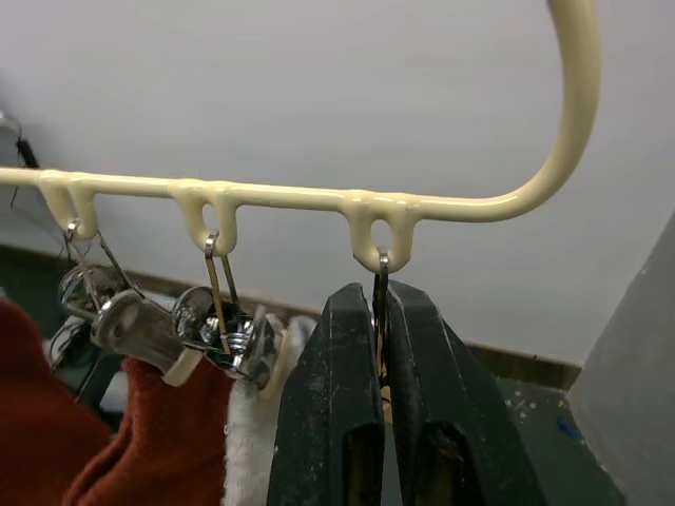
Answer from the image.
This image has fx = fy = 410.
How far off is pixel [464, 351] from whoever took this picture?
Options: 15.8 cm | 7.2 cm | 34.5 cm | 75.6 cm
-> 7.2 cm
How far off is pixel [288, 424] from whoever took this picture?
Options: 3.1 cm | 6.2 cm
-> 6.2 cm
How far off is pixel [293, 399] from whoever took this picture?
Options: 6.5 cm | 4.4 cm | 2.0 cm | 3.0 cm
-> 6.5 cm
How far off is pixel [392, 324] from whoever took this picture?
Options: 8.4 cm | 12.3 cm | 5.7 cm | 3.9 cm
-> 8.4 cm
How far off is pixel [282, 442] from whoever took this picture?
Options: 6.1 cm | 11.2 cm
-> 6.1 cm
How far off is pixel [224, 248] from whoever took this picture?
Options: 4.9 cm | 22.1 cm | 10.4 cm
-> 10.4 cm
